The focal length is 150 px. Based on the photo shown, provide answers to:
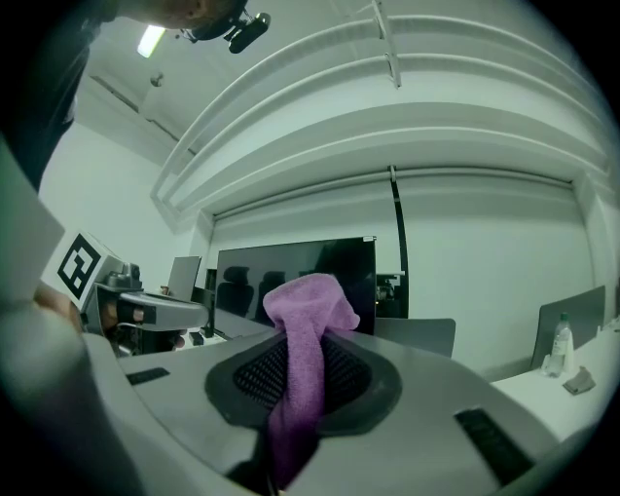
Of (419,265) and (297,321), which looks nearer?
(297,321)

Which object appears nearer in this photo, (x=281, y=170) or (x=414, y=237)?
(x=414, y=237)

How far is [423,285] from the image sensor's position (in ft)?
1.91

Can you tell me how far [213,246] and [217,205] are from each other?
42.2 cm

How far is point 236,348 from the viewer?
0.205ft

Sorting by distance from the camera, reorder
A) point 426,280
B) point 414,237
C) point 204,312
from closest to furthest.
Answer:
point 204,312
point 426,280
point 414,237

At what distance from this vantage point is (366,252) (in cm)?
31.9

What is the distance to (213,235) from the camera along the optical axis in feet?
4.68

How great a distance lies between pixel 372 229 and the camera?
76.1 cm

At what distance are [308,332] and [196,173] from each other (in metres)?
1.67

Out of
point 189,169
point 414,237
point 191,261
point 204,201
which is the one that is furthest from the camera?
point 204,201

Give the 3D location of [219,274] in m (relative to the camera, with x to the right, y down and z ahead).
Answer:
(-0.378, 0.108, 0.553)

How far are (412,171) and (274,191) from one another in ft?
3.05

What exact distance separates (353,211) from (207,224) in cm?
147.7

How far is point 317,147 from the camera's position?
0.85m

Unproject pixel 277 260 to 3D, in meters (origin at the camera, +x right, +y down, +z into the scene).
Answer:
(-0.094, 0.037, 0.424)

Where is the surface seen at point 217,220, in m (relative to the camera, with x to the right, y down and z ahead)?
(-1.017, -0.305, 1.457)

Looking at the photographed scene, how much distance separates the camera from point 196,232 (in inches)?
51.14

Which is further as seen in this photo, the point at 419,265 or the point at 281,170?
the point at 281,170

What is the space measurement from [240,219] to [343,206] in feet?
3.00

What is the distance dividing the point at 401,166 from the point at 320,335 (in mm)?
983

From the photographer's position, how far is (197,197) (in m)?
1.39

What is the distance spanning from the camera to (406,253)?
0.66m
